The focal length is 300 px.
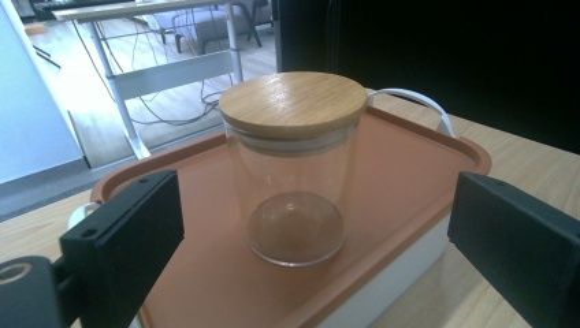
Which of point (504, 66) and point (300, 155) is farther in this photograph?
point (504, 66)

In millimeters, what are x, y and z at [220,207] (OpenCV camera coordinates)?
(-46, 29, 198)

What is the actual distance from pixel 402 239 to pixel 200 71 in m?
1.863

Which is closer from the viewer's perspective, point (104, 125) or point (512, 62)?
point (512, 62)

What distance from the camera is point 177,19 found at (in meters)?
2.617

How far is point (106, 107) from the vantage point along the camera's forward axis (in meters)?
2.243

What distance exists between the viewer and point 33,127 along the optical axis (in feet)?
4.563

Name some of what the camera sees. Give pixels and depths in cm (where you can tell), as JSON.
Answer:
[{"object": "clear glass jar", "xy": [294, 170]}, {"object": "handle", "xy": [420, 96], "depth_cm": 26.4}]

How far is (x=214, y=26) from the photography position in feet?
8.785

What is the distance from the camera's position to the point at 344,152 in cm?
13.0

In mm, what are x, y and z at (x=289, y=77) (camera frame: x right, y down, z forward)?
(0, -45, 154)

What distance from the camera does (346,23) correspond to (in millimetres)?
1322

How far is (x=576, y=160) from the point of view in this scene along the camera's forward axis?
14.72 inches

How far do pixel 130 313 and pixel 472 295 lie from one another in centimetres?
25.2

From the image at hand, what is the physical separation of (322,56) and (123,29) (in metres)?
1.841

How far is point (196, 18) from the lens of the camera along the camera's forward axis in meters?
2.561

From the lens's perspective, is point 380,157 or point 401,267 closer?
point 401,267

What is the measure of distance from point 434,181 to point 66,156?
1.818 metres
